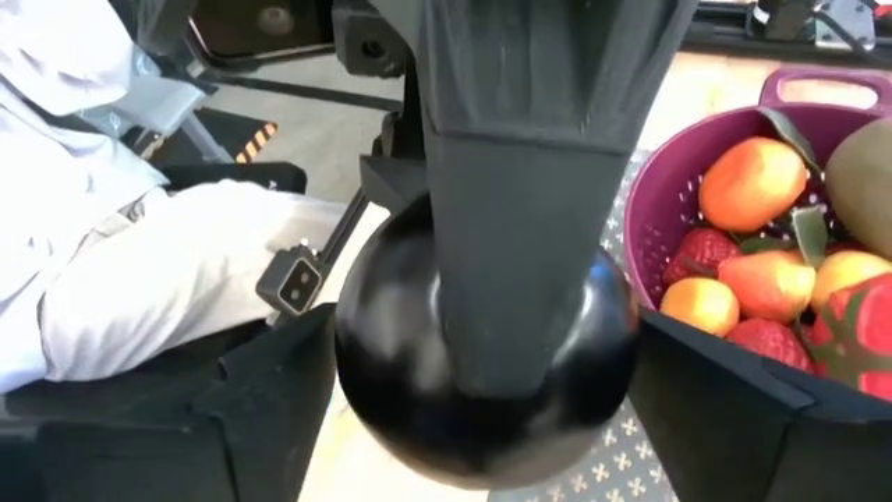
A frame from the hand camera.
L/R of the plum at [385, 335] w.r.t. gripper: left
